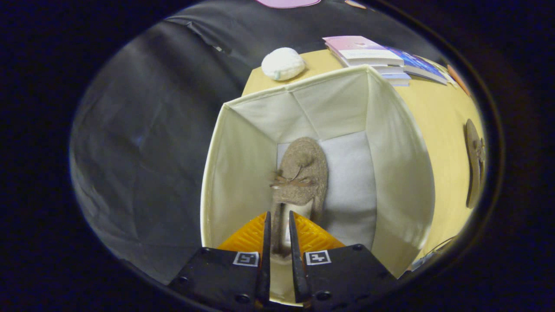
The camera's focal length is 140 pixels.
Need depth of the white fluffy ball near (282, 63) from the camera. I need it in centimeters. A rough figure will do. 31 centimeters
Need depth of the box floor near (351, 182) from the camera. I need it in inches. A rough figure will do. 9 inches
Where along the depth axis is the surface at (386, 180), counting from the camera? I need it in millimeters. 148 millimeters
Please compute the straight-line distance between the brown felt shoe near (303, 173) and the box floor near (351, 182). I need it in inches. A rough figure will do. 3 inches
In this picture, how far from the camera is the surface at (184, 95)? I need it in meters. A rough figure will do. 0.33 meters
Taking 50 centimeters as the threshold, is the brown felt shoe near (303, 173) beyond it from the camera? no
